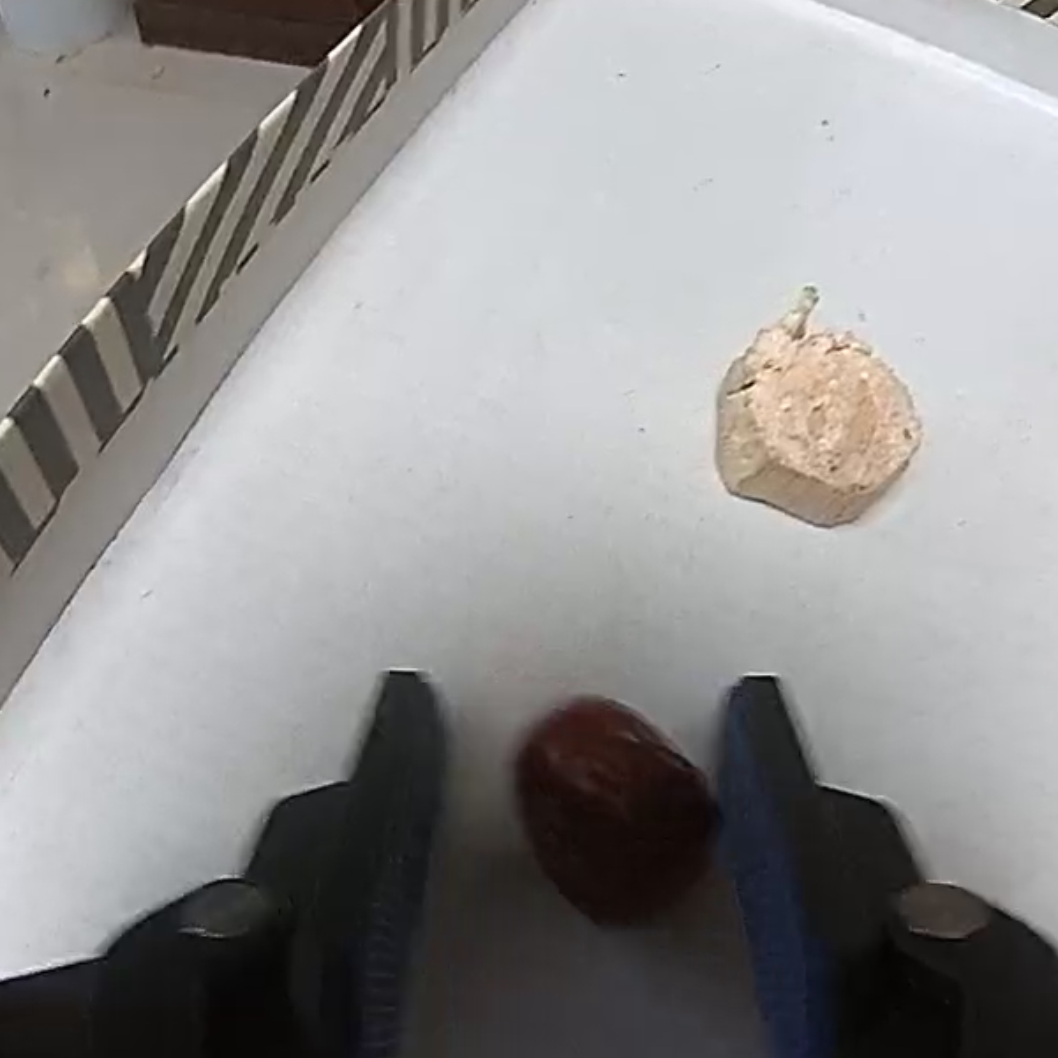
If I tell a helper to swap the beige chunk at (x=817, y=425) with the dark red fruit at (x=610, y=799), in which direction would they carry the dark red fruit at (x=610, y=799) across the image, right or left?
Right
Which of the beige chunk or the dark red fruit at (x=610, y=799) leaves more empty space between itself and the bottom of the image?
The beige chunk
With the camera turning rightward, would whatever is at the centre of the current view leave the shot earlier or later than the beige chunk?
Earlier
